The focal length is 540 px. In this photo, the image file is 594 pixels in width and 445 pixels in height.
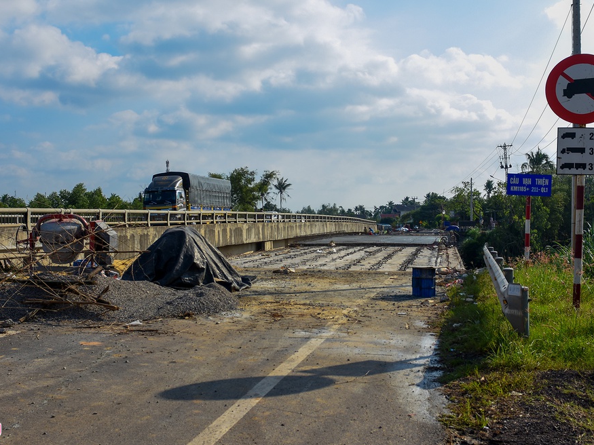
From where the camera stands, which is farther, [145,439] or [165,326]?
[165,326]

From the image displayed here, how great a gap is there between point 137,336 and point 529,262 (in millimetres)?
9838

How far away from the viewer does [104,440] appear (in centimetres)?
400

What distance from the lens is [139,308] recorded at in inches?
365

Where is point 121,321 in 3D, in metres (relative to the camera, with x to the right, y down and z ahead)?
(-2.79, 1.59, 8.70)

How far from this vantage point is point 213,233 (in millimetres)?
21597

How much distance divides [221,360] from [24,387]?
206cm

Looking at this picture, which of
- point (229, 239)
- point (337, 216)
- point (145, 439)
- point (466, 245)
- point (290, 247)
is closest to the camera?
point (145, 439)

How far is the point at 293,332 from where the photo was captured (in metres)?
8.04

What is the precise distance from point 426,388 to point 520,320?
1.42 metres

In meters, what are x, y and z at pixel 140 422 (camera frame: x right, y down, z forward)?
(-1.26, 1.60, 4.36)

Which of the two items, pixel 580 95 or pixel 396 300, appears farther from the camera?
pixel 396 300

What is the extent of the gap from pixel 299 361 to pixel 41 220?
697 centimetres

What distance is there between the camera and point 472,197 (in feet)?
250

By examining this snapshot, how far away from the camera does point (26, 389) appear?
519 cm

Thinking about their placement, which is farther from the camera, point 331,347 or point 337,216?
point 337,216

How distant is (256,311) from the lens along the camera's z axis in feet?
32.8

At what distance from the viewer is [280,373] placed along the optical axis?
19.0 feet

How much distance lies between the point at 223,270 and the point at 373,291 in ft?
11.8

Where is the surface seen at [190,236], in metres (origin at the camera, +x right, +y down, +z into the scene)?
(-2.43, 0.32, 12.42)

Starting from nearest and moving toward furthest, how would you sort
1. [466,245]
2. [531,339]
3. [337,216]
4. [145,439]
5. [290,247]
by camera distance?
1. [145,439]
2. [531,339]
3. [290,247]
4. [466,245]
5. [337,216]

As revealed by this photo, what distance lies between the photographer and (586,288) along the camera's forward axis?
9238 mm

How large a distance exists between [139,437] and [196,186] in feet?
113
